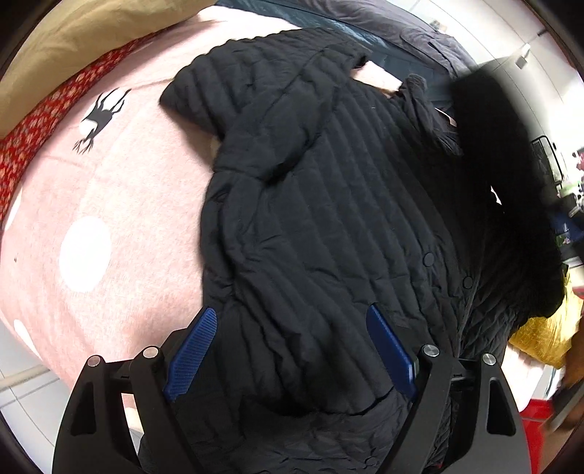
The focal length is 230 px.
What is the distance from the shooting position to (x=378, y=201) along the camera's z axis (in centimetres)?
19.8

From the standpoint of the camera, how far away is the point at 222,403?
0.122 metres

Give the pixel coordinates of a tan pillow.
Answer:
[91,47]

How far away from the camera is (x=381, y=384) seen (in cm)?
13.4

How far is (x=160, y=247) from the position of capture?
158mm

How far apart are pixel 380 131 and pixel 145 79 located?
0.970 feet

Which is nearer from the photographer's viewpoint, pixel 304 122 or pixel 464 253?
pixel 304 122

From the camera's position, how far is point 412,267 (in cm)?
19.1

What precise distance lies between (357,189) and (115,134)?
0.255 m

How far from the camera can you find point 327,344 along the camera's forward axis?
0.141m

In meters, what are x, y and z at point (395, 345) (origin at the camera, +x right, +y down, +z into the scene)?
(0.041, 0.041, 0.077)

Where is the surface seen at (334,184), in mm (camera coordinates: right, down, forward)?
(38, -53, 192)

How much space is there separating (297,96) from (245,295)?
15.0cm

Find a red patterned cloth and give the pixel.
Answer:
(37, 124)

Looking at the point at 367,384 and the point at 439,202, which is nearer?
the point at 367,384

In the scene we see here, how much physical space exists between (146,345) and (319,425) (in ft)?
0.475

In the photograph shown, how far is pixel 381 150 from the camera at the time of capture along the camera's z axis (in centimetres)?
21.4

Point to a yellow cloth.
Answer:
[540,339]

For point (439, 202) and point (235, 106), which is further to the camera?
point (439, 202)

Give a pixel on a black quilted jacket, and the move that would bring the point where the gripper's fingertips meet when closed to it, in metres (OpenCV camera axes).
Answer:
(329, 201), offset (0.032, -0.071, 0.057)

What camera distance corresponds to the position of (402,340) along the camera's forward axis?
0.077m
